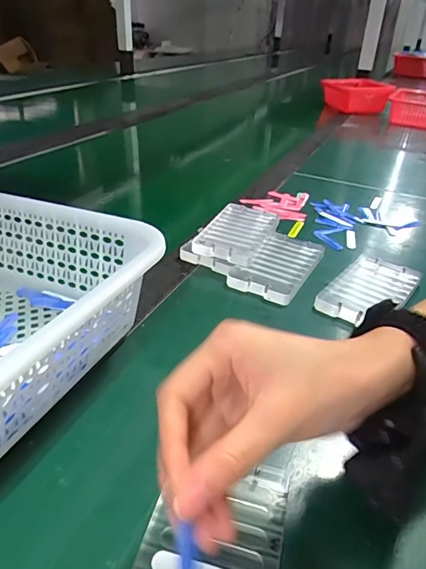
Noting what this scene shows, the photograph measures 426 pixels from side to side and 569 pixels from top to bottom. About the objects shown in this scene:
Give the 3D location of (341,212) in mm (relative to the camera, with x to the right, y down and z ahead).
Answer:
(172, -96, 572)

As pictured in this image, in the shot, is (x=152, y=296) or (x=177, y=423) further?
(x=152, y=296)

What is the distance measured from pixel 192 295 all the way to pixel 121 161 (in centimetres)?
155.2

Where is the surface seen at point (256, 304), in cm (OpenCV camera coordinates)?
(4.2, 1.9, 41.1)

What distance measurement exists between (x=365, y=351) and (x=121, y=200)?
1931mm

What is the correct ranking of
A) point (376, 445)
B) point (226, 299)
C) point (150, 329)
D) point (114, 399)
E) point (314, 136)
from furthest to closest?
point (314, 136) → point (226, 299) → point (150, 329) → point (114, 399) → point (376, 445)

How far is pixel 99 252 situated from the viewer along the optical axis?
1.230ft

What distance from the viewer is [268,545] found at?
0.704 feet

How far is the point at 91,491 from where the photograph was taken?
246mm

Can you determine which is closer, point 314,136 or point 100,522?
point 100,522

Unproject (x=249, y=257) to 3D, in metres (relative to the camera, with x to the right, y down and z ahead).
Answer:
(0.037, -0.027, 0.437)

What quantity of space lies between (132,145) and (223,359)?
169.3cm

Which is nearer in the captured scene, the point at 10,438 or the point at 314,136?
the point at 10,438

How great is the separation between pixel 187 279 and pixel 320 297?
0.13m

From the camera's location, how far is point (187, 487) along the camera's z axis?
160 mm

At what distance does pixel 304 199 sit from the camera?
615 millimetres

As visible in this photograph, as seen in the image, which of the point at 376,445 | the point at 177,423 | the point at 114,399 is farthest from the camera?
the point at 114,399

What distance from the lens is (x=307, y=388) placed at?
0.18 metres

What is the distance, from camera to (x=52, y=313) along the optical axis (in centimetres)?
38.4

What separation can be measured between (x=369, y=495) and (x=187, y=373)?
12.0 centimetres

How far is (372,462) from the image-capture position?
0.22 m

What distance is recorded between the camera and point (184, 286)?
0.43 meters

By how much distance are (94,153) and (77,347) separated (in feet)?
5.70
